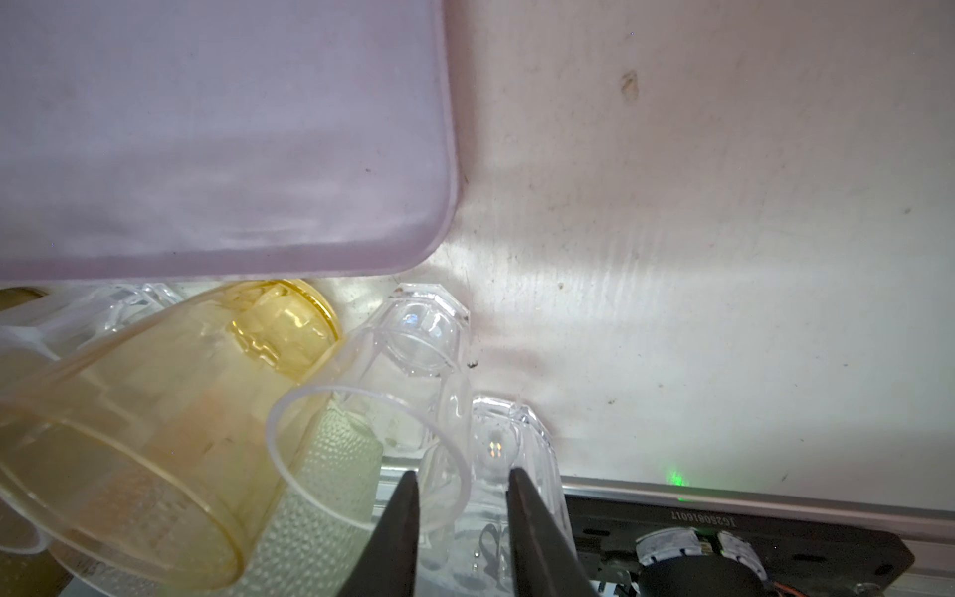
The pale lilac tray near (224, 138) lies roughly 14.3 centimetres from the fingertips.
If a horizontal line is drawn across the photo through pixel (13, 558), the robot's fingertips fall above it.
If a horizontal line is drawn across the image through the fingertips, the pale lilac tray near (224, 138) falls above it.
